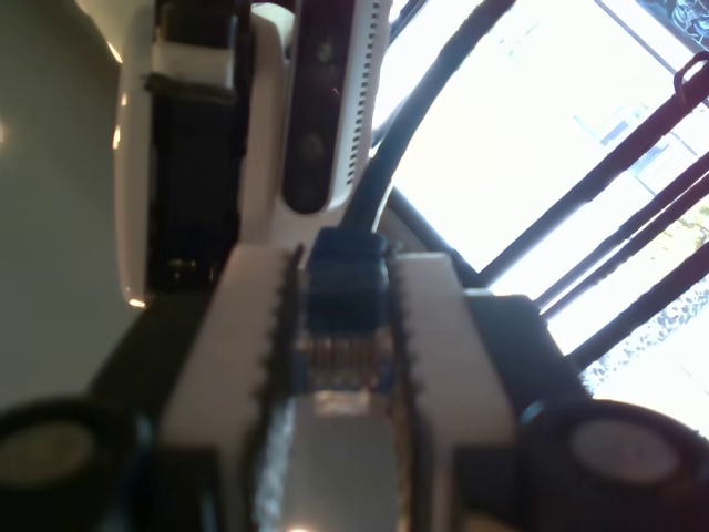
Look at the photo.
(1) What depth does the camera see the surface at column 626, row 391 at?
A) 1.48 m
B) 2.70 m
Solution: B) 2.70 m
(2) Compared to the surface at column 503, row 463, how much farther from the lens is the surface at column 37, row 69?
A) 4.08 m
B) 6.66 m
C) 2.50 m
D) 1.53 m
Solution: C) 2.50 m
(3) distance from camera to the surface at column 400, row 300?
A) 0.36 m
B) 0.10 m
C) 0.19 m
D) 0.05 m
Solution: B) 0.10 m
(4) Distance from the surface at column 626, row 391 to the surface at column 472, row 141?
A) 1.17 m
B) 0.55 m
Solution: A) 1.17 m
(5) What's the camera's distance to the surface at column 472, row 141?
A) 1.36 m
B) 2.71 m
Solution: B) 2.71 m
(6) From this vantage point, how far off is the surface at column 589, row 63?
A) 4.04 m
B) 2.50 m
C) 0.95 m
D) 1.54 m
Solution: B) 2.50 m
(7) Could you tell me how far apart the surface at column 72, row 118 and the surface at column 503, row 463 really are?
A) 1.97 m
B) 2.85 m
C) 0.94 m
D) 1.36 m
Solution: B) 2.85 m
